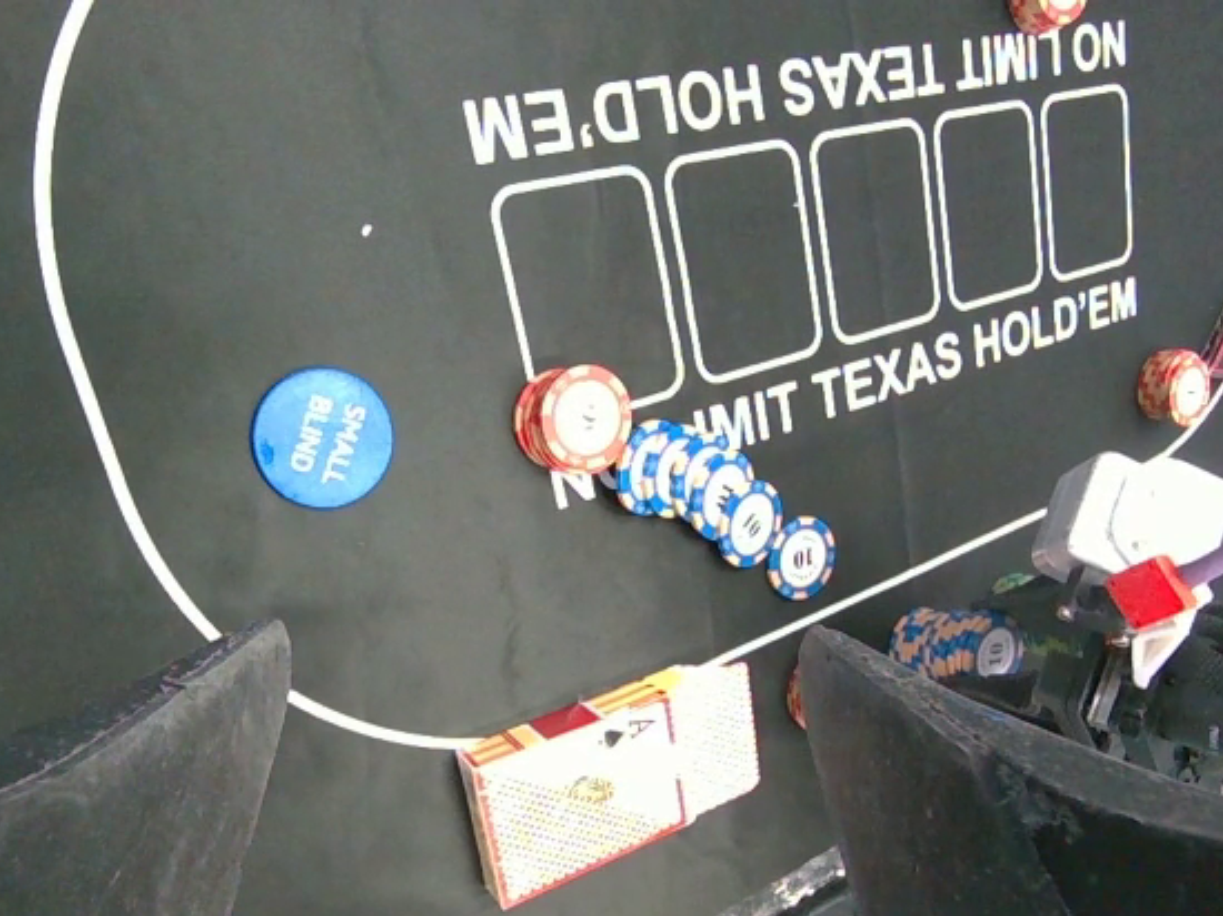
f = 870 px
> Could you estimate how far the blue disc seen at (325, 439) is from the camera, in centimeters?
30.6 centimeters
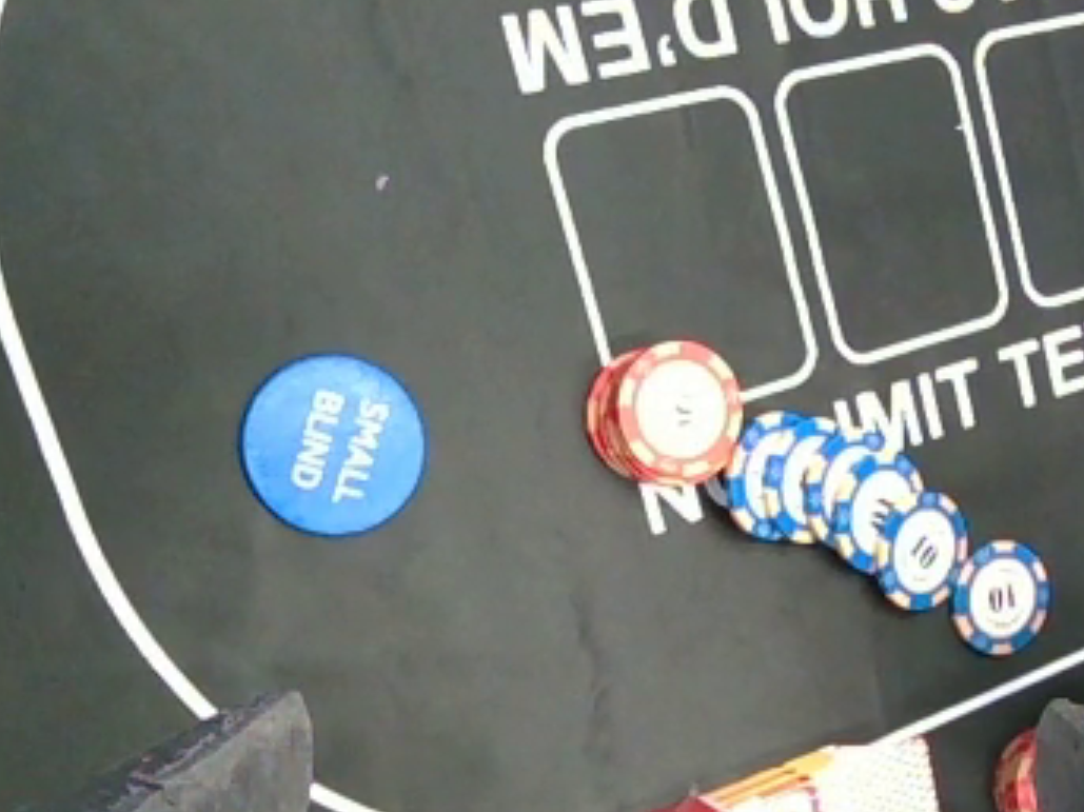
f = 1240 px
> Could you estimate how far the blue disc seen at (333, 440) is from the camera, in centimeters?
33.9 centimeters
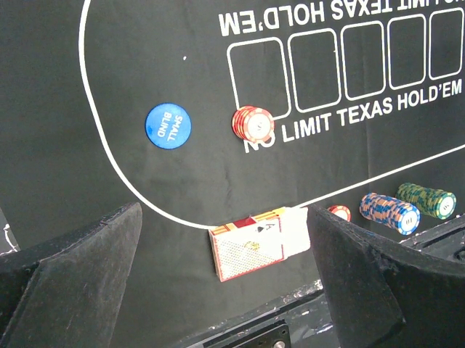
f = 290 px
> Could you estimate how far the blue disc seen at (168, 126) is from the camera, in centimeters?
30.8 centimeters
